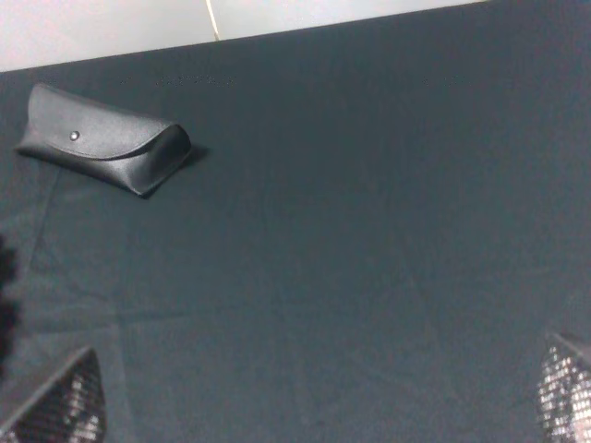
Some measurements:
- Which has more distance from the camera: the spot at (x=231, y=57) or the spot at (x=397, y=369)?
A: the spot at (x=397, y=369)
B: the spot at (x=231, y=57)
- B
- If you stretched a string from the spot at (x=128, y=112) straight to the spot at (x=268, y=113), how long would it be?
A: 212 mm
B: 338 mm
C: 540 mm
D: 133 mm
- D
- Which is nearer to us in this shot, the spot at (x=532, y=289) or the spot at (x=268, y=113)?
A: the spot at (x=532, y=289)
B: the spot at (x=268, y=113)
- A
